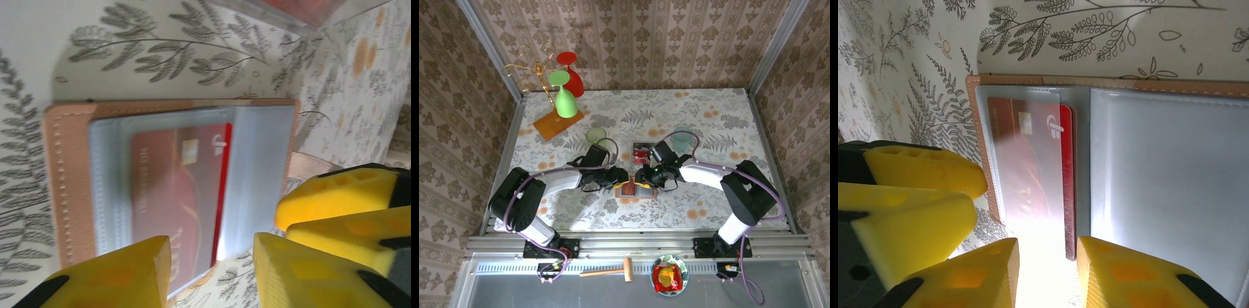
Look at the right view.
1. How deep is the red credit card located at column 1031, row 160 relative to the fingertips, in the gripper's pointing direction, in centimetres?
about 4.6 cm
